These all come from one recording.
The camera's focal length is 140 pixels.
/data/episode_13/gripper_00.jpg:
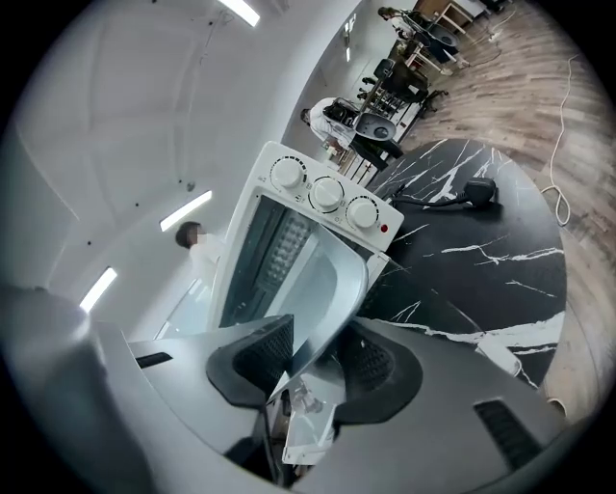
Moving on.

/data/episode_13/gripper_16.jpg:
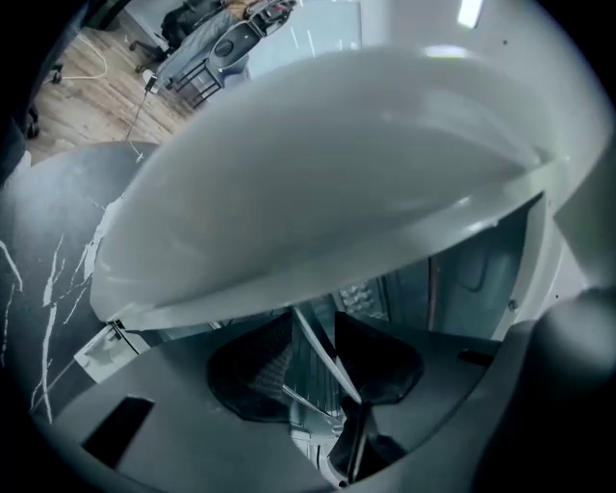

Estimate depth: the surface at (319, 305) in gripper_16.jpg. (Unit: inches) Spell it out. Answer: Thirteen inches
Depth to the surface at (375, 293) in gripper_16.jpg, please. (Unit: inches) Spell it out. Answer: Twelve inches
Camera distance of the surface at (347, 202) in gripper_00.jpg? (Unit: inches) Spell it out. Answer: Eight inches
